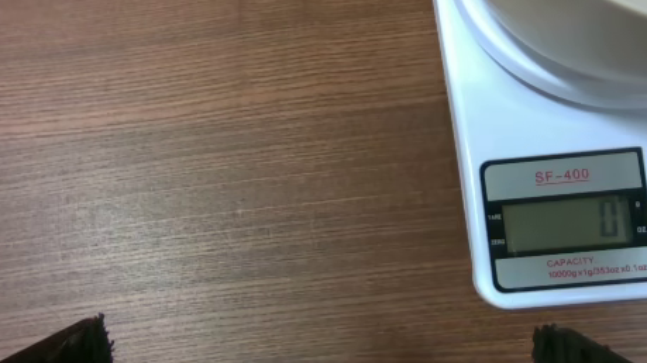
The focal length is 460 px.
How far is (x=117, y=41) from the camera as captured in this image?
256 millimetres

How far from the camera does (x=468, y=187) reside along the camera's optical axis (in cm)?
19.3

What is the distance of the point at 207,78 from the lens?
0.798 ft

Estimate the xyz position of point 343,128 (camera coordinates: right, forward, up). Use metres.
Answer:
(0.010, 0.227, 0.026)

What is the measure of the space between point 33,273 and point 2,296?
0.018m

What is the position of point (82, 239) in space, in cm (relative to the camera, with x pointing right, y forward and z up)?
(-11.9, 22.7, -2.9)

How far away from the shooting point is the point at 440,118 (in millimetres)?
223

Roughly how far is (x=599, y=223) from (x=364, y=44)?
13.9 cm

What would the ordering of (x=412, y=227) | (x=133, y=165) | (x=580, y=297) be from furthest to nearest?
(x=133, y=165) > (x=412, y=227) > (x=580, y=297)

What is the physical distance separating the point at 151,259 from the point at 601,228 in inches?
7.91

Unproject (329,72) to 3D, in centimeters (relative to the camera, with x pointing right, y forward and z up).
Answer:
(0.3, 23.7, 5.6)

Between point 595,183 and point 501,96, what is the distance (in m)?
0.053

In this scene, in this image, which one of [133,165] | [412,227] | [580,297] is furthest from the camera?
[133,165]

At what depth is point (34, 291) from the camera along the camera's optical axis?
0.222 m

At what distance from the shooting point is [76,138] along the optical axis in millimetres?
242

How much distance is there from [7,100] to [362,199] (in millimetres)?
202

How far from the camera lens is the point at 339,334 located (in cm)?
20.2

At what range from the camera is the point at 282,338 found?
0.204 meters

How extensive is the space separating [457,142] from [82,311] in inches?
7.55

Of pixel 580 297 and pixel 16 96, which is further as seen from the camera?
pixel 16 96

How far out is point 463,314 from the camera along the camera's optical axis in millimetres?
198

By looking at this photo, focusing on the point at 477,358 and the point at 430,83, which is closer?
the point at 477,358

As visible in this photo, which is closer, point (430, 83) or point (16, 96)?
point (430, 83)
